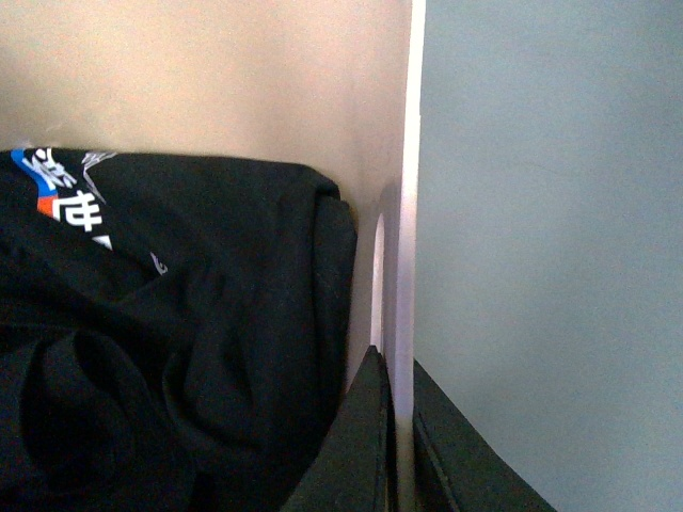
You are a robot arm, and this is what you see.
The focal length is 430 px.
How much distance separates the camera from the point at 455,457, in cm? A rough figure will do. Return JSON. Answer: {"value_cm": 7}
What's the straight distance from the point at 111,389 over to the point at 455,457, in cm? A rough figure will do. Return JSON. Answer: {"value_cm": 22}
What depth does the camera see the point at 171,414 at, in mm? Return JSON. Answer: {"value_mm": 219}
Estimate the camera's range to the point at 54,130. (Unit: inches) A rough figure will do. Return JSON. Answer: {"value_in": 10}
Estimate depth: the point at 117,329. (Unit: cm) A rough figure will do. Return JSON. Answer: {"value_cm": 25}
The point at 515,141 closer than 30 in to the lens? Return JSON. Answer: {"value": true}
